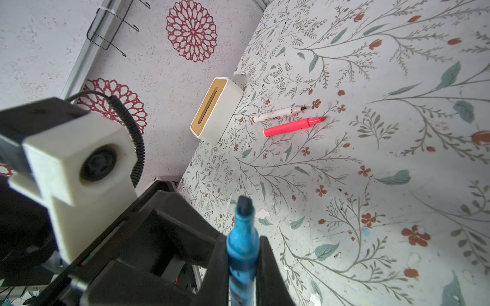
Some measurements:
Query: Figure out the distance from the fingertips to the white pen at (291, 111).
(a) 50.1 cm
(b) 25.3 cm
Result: b
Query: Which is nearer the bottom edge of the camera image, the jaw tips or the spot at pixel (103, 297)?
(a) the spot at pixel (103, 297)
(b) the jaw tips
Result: a
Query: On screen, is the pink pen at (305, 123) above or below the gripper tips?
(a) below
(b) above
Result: b
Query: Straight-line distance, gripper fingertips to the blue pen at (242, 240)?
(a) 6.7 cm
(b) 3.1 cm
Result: b
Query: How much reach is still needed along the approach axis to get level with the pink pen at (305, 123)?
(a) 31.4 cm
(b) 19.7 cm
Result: b
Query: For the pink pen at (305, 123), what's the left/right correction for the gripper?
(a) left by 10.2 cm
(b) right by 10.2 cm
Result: b
